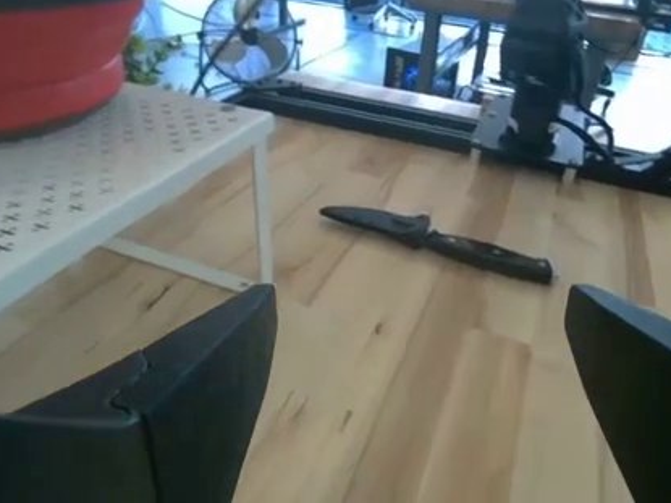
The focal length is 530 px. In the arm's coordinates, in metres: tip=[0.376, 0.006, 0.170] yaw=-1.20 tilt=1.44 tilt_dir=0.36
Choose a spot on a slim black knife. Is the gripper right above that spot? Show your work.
Slim black knife: at (406, 228)
Spot straight below the gripper: below the image
Gap right in the image ≈ 0.021 m
Gap up in the image ≈ 0.305 m
Image right, in the arm's axes = (cos(yaw), sin(yaw)) = (cos(-1.20), sin(-1.20)) = (0.362, -0.932)
Image up, in the arm's axes = (-sin(yaw), cos(yaw)) = (0.932, 0.362)
Move = gap right · image right + gap up · image up = 0.021 · (0.362, -0.932) + 0.305 · (0.932, 0.362) = (0.292, 0.091) m
Goal = tip + move = (0.376, 0.006) + (0.292, 0.091) = (0.668, 0.097) m
Length of the move = √(0.292² + 0.091²) = 0.306 m
Lined up (within 0.02 m)? 0.306 ≥ 0.02, so no
